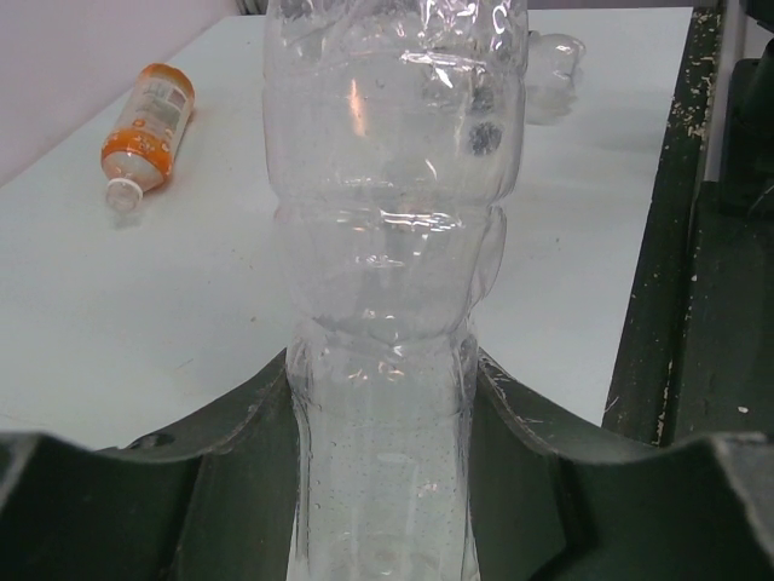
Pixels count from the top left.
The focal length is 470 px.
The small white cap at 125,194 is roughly 32 millimeters across.
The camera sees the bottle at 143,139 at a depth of 465 millimeters.
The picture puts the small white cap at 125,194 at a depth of 450 millimeters.
